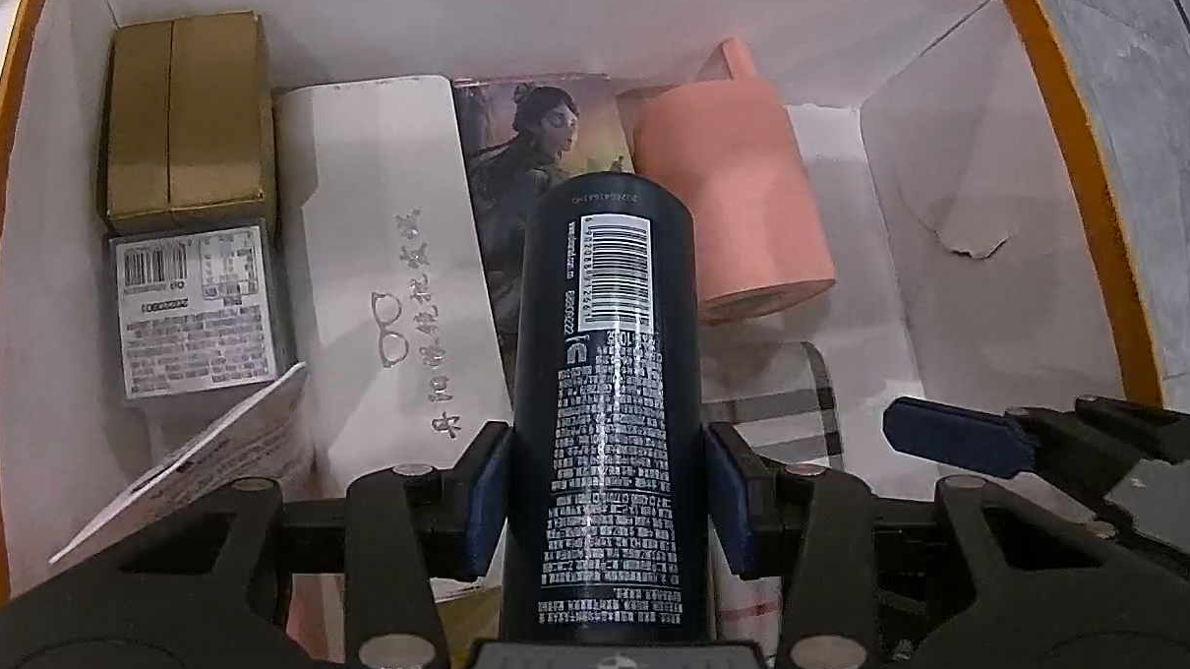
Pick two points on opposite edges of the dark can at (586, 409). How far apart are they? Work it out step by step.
Real span: about 3.6 cm
Edges: (515, 409), (700, 409)
Apparent span = 700 - 515 = 185 px
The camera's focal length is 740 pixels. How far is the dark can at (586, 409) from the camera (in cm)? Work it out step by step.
Distance from the camera = focal length * real span / apparent span = 740 * 3.6 / 185 = 14.4 cm
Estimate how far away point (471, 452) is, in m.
0.126
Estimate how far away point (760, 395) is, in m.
0.242
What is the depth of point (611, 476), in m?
0.126
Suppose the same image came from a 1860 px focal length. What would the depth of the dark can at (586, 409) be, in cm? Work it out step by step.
Distance from the camera = focal length * real span / apparent span = 1860 * 3.6 / 185 = 36.2 cm
